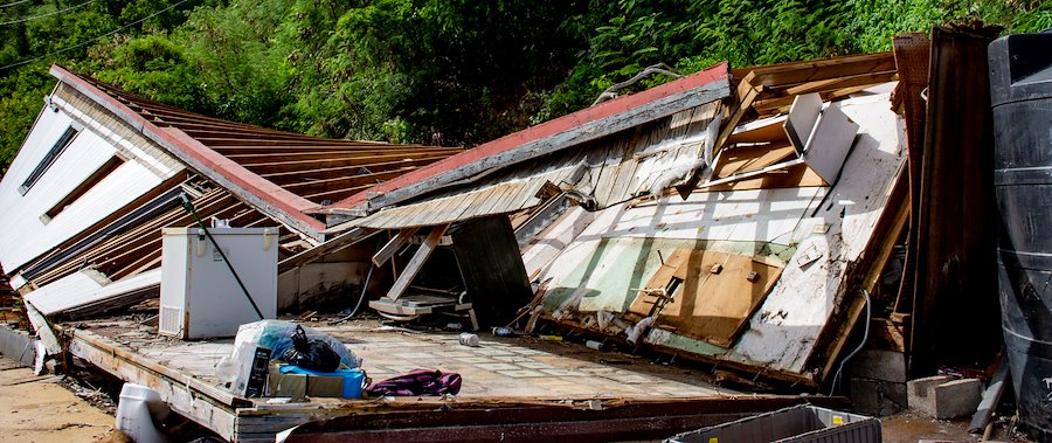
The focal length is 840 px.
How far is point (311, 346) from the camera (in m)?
5.047
